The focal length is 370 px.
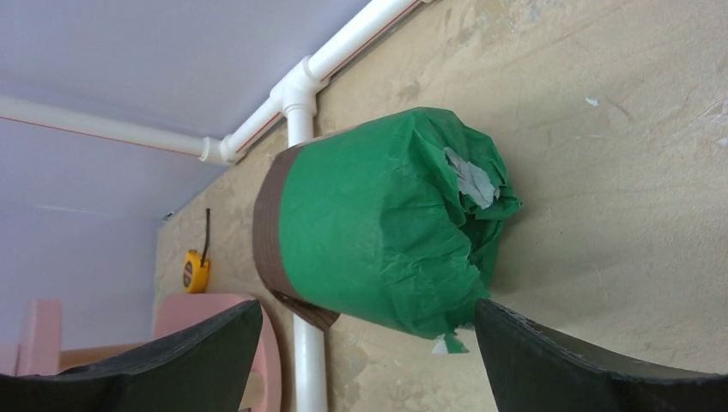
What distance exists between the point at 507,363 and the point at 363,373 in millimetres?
206

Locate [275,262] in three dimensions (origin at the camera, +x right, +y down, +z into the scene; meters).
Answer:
(-0.053, 0.029, 0.209)

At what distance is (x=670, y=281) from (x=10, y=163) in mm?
742

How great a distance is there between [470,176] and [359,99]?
204 mm

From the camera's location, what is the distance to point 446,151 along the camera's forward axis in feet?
0.512

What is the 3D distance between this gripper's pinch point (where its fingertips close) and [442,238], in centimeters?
4.2

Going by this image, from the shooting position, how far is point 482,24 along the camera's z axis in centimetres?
25.4

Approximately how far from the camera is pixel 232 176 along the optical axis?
1.729ft

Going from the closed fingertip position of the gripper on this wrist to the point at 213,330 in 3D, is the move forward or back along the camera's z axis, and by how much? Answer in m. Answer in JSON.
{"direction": "back", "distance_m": 0.047}

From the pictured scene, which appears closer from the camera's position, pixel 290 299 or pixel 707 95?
pixel 707 95

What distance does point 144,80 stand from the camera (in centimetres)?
37.8

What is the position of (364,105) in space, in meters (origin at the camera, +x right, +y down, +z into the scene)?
(-0.006, -0.094, 0.333)

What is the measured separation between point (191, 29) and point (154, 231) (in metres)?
0.600

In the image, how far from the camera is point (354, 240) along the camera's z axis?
160mm

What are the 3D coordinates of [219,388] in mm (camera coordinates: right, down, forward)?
(-42, 49, 102)

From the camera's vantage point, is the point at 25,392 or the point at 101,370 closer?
the point at 25,392

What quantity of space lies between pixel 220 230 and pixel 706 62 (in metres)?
0.529

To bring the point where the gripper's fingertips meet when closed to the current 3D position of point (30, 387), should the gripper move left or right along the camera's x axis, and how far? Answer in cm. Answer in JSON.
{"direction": "left", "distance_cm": 4.0}

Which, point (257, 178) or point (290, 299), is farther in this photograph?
point (257, 178)

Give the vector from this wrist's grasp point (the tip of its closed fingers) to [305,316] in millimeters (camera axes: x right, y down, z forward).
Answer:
(-41, 35, 103)

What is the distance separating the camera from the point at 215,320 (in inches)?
4.28

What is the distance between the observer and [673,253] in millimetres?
164

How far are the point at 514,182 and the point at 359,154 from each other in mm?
107

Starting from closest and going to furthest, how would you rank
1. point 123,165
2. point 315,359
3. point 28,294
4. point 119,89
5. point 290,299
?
point 290,299
point 315,359
point 119,89
point 123,165
point 28,294

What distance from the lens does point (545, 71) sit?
217 millimetres

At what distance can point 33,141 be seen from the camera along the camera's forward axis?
47.3 cm

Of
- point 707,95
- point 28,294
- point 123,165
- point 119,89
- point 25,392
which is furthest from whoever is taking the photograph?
point 28,294
